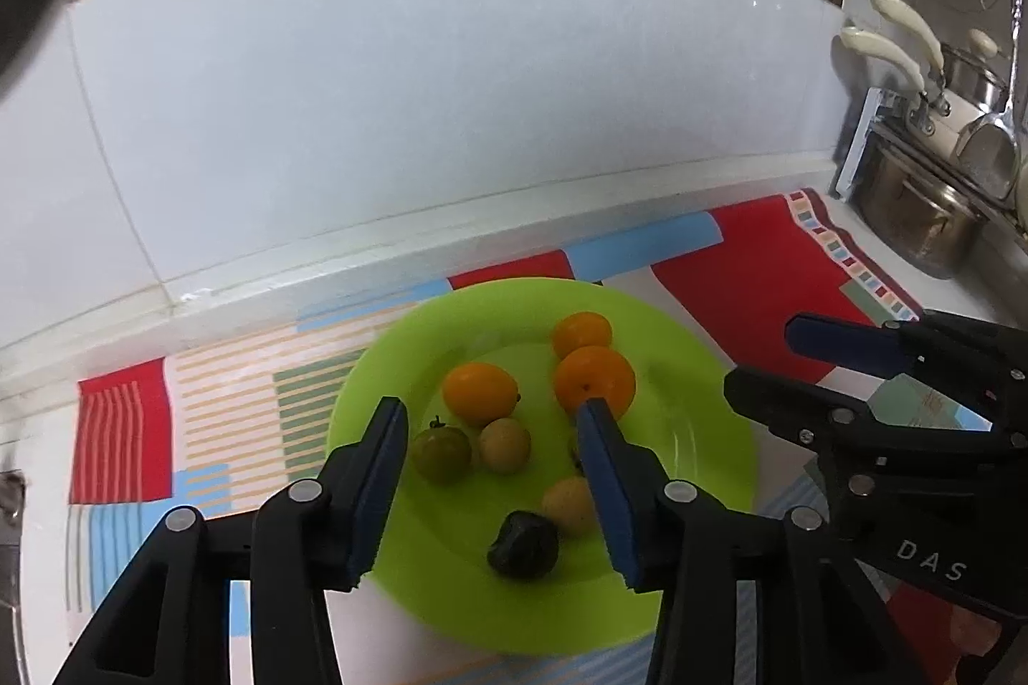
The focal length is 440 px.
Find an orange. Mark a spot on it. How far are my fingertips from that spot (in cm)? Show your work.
Where the fingertips would meet: at (491, 411), depth ≈ 13.1 cm
Orange: at (591, 371), depth ≈ 20.9 cm
Forward = object depth - fingertip depth = 20.9 - 13.1 = 7.8 cm
Right of the fingertips ≈ 4.8 cm
Down from the fingertips ≈ 0.2 cm
Straight-line distance = sqrt(forward^2 + right^2 + down^2) = sqrt(7.8^2 + 4.8^2 + 0.2^2) = 9.2 cm
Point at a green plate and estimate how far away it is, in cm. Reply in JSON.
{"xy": [431, 564], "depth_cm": 16.1}
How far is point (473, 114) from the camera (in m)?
0.244
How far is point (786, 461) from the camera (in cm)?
20.0
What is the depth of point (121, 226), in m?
0.188
